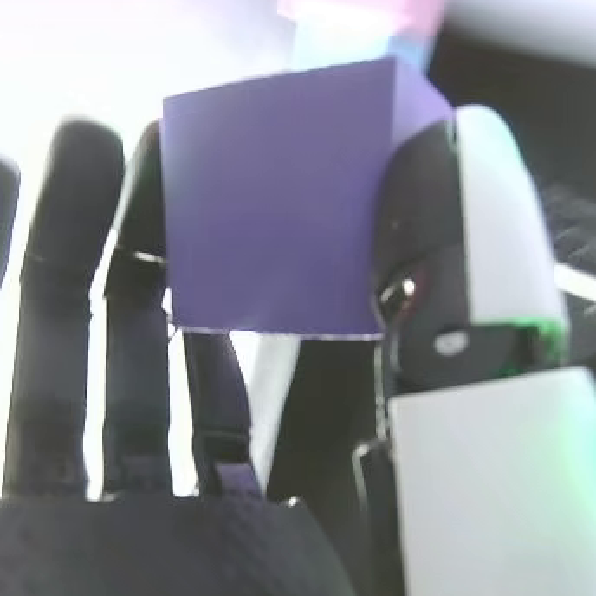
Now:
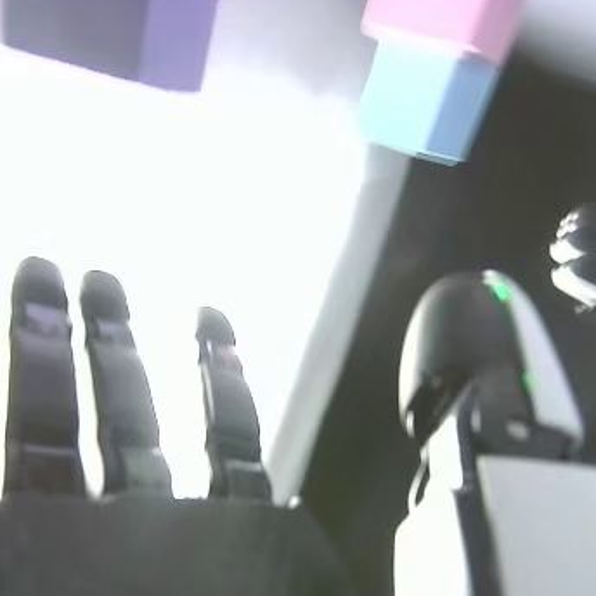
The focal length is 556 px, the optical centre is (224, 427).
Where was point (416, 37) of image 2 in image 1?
[342, 7]
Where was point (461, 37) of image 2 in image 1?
[392, 5]
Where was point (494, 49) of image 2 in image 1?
[425, 21]
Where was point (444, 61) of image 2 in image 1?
[375, 32]
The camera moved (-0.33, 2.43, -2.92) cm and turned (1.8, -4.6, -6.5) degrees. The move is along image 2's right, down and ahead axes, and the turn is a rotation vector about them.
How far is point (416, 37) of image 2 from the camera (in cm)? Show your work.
Same point in image 1: (342, 7)
Lens distortion: too large to triangulate
Depth ≈ 29.0 cm
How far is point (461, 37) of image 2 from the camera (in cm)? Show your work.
Same point in image 1: (392, 5)
Lens distortion: too large to triangulate
Depth ≈ 27.3 cm
